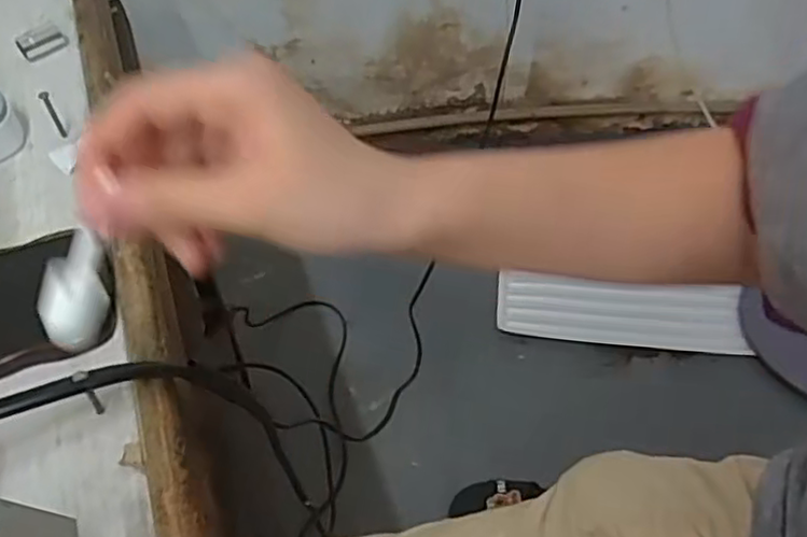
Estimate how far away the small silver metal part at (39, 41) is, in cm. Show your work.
Edge pixels: (19, 52), (63, 32)
Actual size: about 3.5 cm
Apparent size = sqrt((63 - 19)^2 + (52 - 32)^2) = 48 px
Focal length: about 720 px
Distance = focal length * actual size / apparent size = 720 * 3.5 / 48 = 52.5 cm
